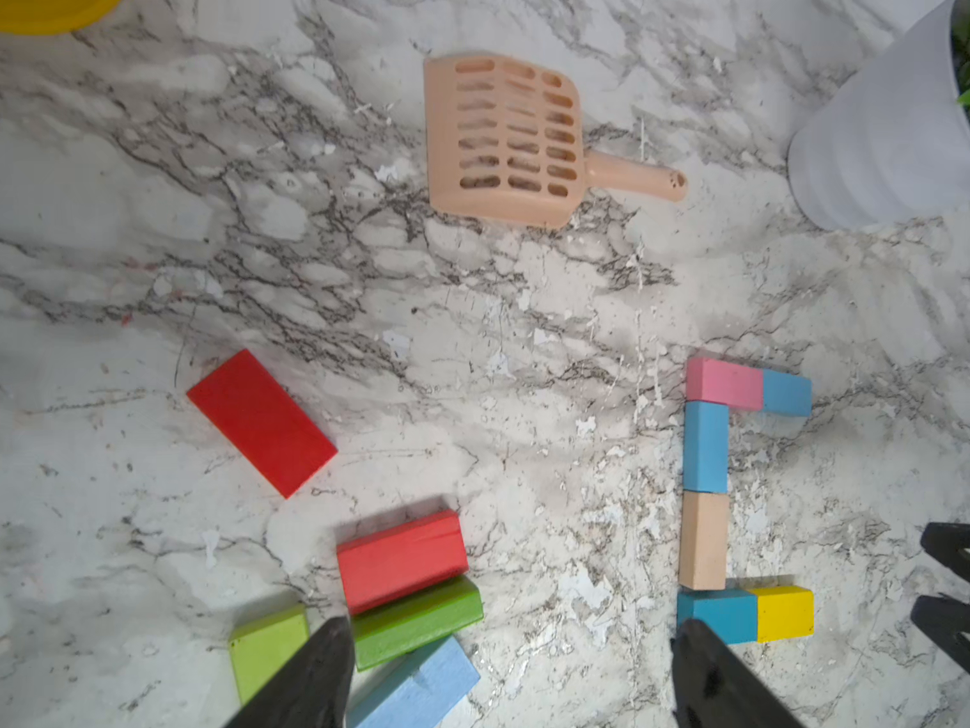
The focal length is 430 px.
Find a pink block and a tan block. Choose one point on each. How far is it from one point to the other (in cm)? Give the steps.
Pink block: pixel (728, 385), depth: about 31.1 cm
Tan block: pixel (706, 507), depth: about 29.4 cm
Offset in the image plane: about 8.2 cm
Depth offset = 31.1 - 29.4 = 1.7 cm
Distance = sqrt(offset in the image plane^2 + depth offset^2) = sqrt(8.2^2 + 1.7^2) = 8.4 cm
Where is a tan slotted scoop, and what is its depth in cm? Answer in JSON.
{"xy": [515, 169], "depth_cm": 24.7}
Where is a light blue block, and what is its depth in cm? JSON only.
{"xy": [788, 390], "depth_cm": 33.5}
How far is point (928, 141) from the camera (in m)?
0.284
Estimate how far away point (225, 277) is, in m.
0.208
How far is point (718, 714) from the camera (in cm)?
7.4
